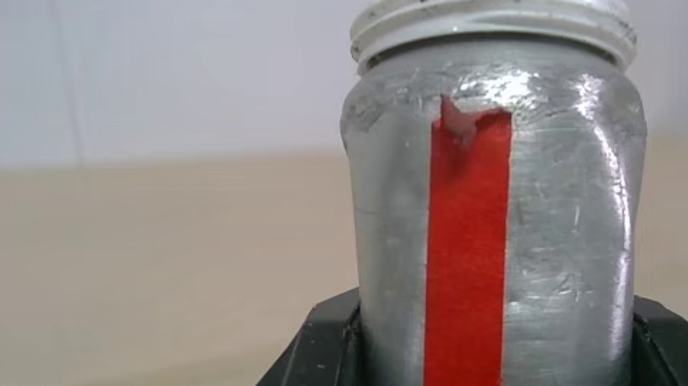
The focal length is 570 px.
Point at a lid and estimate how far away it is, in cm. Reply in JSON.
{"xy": [513, 0], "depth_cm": 6.8}
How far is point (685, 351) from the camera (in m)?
0.071
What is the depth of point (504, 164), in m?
0.066
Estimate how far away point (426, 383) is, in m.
0.068
